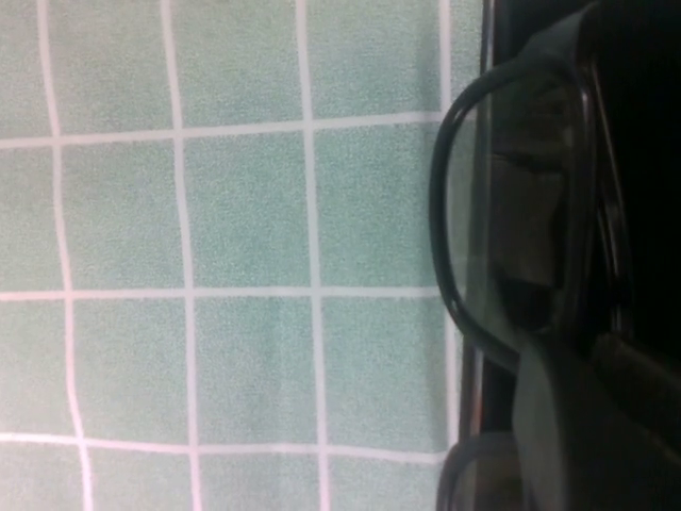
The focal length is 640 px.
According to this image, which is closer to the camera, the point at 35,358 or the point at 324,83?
the point at 324,83

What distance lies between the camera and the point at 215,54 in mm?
190

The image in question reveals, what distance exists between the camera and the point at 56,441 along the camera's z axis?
21.6cm

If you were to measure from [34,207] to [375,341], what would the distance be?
11.6 centimetres

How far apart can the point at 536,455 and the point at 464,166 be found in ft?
0.309

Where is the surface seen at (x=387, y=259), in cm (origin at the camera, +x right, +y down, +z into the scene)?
(1.5, -0.3, 18.9)

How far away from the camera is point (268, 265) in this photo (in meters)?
0.196

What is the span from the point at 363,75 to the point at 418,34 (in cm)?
1.9

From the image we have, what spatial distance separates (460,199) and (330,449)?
8.5 cm

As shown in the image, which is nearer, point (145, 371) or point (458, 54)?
point (458, 54)

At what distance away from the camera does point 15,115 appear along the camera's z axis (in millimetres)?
204

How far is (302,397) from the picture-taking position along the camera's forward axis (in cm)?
19.9

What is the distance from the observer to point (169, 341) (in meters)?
0.204

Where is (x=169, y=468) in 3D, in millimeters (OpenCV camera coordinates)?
(-54, 64, 209)

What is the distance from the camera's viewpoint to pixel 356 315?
0.633 ft

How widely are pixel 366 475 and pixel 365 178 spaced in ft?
0.295

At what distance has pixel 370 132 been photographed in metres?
0.186

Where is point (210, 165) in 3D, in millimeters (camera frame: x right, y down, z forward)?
(-39, -31, 195)

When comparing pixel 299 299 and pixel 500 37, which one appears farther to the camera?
pixel 299 299

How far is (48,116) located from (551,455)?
17.6cm

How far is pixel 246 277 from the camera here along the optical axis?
0.198 m
